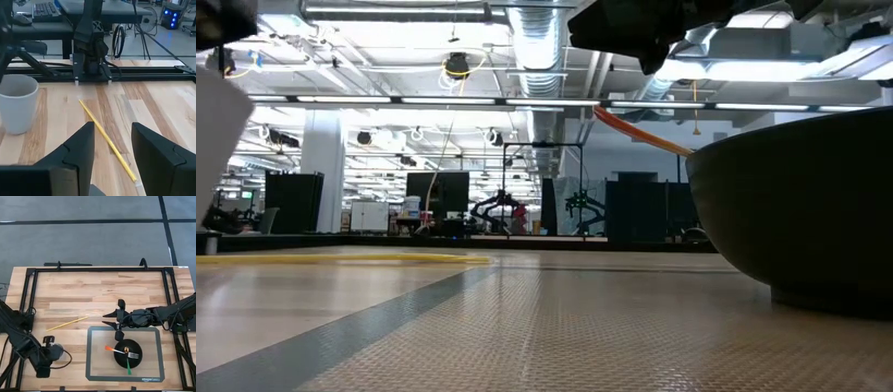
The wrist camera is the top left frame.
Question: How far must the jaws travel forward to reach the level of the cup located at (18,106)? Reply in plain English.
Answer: Around 220 millimeters forward.

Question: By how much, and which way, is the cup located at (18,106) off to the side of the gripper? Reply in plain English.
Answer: Should be 164 millimeters left.

